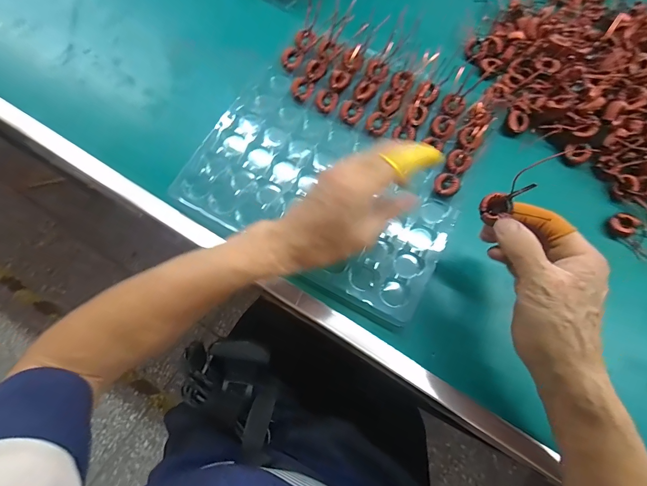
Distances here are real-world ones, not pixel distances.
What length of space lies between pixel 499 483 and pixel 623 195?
0.906 m

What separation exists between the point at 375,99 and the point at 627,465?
39.1cm

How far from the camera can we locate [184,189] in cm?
36.3

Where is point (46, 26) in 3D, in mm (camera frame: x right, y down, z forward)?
(-371, -289, 447)

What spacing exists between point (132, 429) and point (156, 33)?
1007mm

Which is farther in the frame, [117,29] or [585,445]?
[117,29]

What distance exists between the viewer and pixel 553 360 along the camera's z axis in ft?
0.779

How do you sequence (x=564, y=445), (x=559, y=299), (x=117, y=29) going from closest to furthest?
(x=559, y=299)
(x=564, y=445)
(x=117, y=29)

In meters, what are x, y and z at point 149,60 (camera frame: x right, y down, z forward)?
(-0.226, -0.236, 0.433)

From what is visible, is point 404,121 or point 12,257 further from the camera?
point 12,257

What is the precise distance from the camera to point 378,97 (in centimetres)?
39.6

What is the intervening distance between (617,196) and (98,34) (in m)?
0.665

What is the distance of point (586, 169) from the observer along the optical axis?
38.3 cm

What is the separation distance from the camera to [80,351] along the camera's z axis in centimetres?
27.2

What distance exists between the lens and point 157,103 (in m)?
0.420

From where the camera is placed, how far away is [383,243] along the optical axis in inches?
13.61

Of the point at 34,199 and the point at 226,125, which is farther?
the point at 34,199

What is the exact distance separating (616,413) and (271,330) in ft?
1.209

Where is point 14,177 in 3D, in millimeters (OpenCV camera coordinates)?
(-1165, -246, 1257)

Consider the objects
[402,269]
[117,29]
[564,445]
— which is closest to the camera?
[564,445]

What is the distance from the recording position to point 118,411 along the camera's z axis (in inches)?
37.83

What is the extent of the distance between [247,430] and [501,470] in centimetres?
89.2

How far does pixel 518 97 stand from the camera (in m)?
0.386
